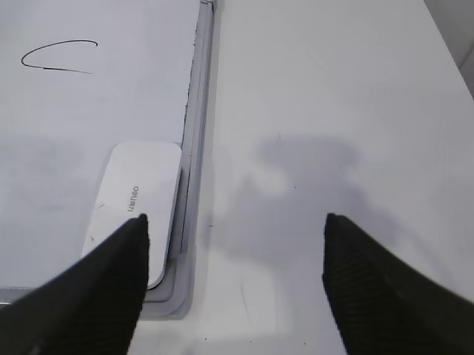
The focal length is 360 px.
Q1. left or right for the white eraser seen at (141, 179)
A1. left

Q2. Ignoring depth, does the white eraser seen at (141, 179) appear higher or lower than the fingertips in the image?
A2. higher

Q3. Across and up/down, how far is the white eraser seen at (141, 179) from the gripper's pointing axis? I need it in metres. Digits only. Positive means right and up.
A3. (-0.076, -0.065)

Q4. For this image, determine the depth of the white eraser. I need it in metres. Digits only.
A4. 0.306

